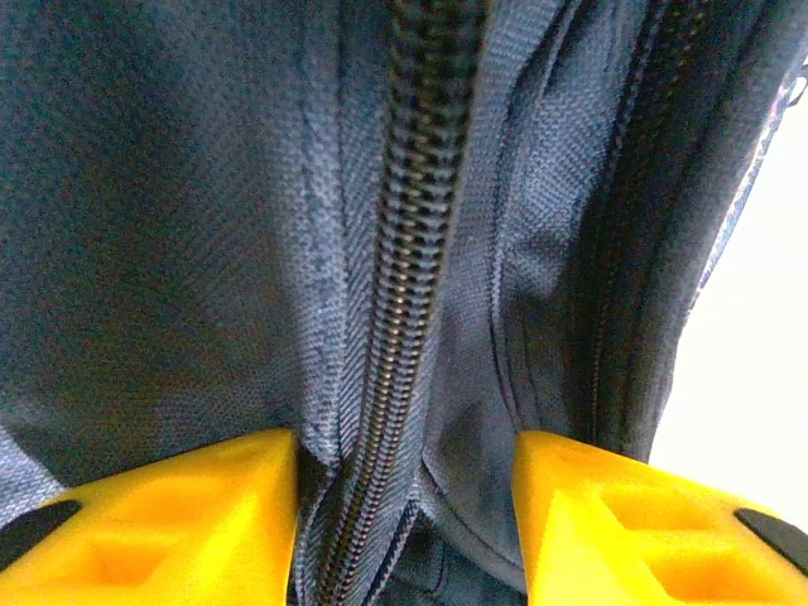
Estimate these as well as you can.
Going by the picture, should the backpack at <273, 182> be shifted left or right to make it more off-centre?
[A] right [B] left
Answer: B
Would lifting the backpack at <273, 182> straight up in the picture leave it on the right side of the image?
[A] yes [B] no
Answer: B
